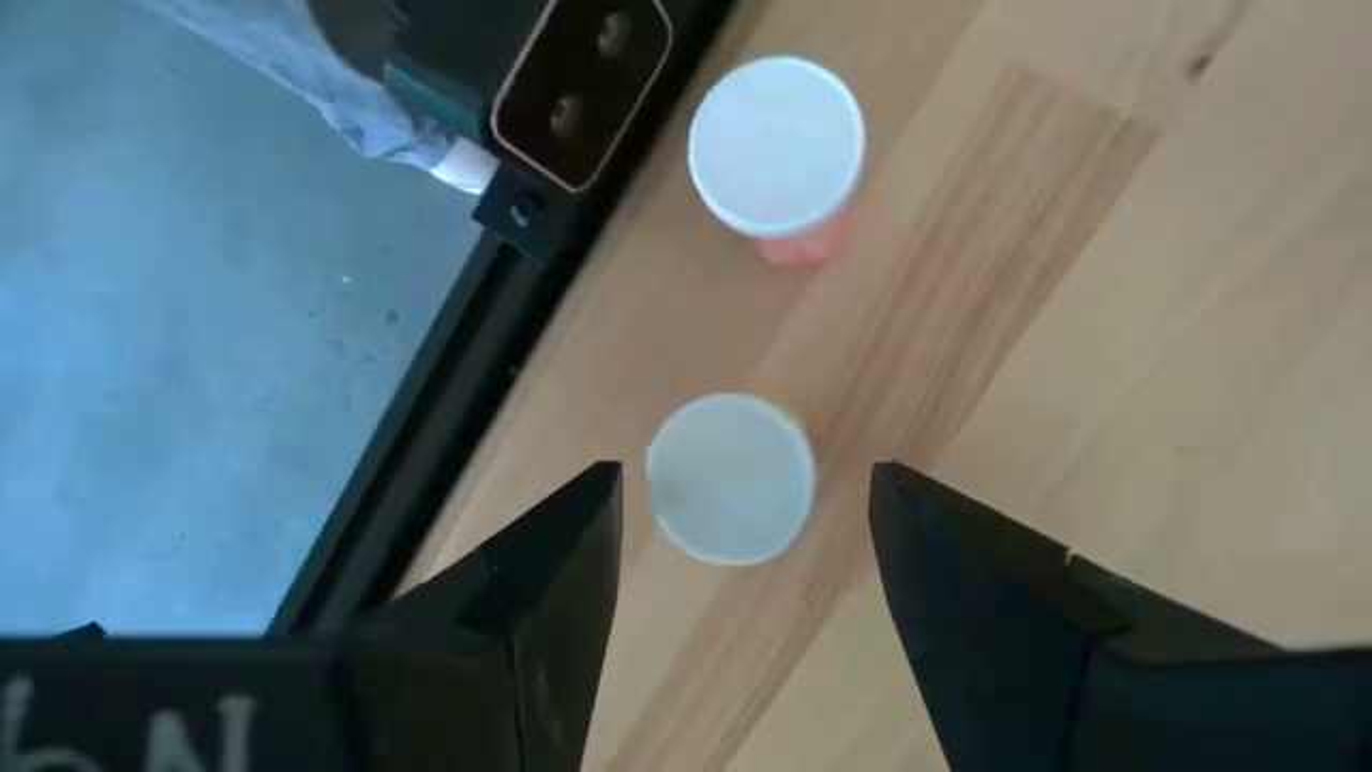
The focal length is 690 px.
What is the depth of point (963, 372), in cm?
15.5
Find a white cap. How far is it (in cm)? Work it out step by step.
Location: (779, 136)
Endpoints: (696, 187), (857, 107)
Size in pixels = √((857 − 696)² + (187 − 107)²) = 180 px
Physical size ≈ 2.6 cm
Distance = focal length × physical size ÷ size in pixels = 690 × 2.6 ÷ 180 = 10.0 cm
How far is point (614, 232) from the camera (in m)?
0.173
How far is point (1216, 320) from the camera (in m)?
0.144
